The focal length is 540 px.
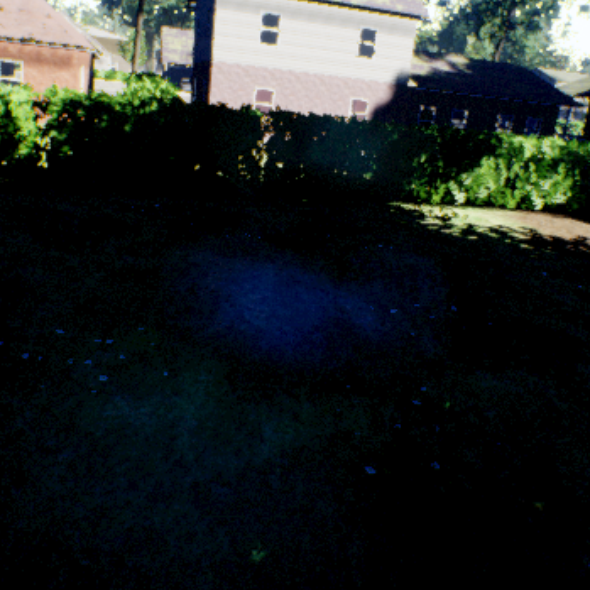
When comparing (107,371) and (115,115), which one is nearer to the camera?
(107,371)

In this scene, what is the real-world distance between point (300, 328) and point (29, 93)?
9.36m

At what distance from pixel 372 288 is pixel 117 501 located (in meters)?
5.43

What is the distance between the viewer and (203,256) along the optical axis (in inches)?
369

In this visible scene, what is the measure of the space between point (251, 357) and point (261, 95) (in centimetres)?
3186

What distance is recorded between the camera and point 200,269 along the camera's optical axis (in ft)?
28.7

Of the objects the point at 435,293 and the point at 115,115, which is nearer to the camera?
the point at 435,293

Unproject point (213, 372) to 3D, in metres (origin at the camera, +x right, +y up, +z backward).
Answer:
(-0.85, -0.79, -5.96)

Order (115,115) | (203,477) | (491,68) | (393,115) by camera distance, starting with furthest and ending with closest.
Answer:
(491,68)
(393,115)
(115,115)
(203,477)

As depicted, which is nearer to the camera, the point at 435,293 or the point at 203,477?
the point at 203,477

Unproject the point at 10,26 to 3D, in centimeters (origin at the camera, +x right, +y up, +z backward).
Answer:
(-1196, 1134, -2188)

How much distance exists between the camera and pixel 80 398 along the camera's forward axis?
17.5 feet

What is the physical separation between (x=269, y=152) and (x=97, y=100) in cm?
478

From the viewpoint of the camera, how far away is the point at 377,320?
762cm

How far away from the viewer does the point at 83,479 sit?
4404 mm

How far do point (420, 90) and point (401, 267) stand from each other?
820 inches

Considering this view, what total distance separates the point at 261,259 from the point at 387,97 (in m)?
20.7

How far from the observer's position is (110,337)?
6.45m

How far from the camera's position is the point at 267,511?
428 cm

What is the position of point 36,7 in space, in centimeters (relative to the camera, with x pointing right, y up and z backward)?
(-1141, 1269, -2277)

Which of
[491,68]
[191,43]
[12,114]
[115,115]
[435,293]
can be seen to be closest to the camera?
[435,293]

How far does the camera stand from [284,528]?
13.6 ft

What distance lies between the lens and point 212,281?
8336 millimetres
